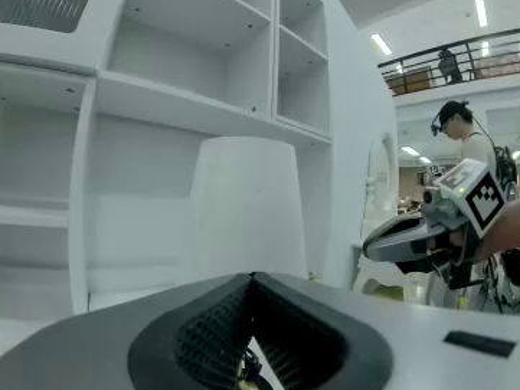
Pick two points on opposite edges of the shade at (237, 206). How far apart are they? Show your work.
Physical size ≈ 11.3 cm
Edges: (192, 208), (301, 205)
Size in the image = √((301 - 192)² + (208 - 205)²) = 109 px
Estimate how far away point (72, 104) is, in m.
0.389
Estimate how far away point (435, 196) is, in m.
0.237
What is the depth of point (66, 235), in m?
0.447
